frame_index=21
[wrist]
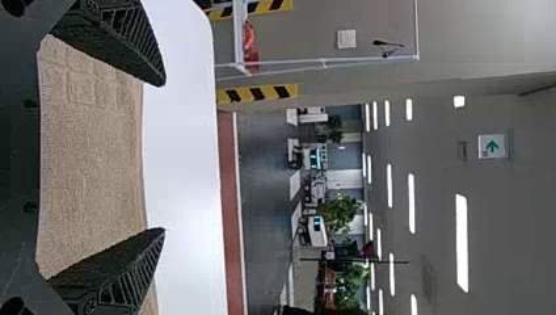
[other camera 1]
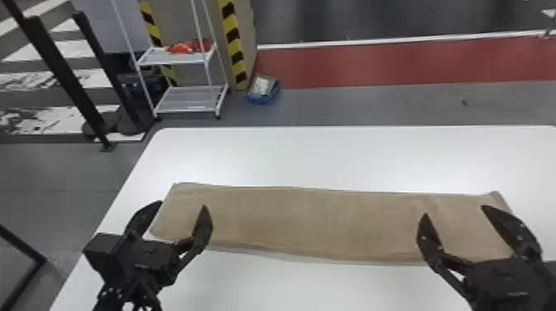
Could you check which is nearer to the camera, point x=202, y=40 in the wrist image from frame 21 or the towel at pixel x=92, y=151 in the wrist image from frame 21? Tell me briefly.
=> Pretty sure it's the towel at pixel x=92, y=151 in the wrist image from frame 21.
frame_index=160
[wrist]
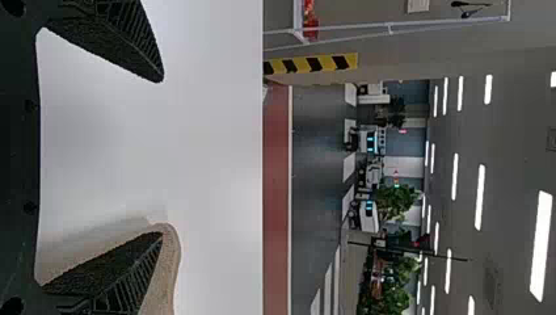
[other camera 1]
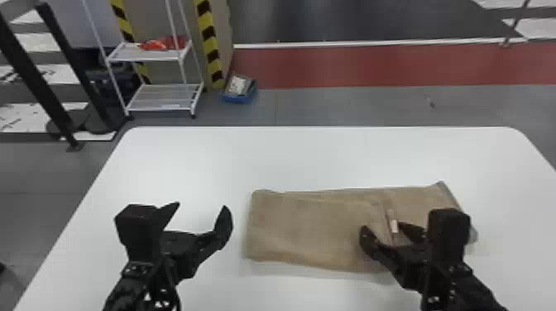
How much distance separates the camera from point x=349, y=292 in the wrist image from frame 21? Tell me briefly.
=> Looks like 36.3 feet.
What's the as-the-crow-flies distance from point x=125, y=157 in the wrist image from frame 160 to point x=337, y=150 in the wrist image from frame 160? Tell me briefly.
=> Straight line: 18.5 feet.
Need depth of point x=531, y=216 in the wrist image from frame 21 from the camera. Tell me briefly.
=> Its depth is about 7.9 feet.
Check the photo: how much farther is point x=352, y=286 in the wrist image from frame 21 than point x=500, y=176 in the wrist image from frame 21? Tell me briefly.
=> By about 27.8 feet.
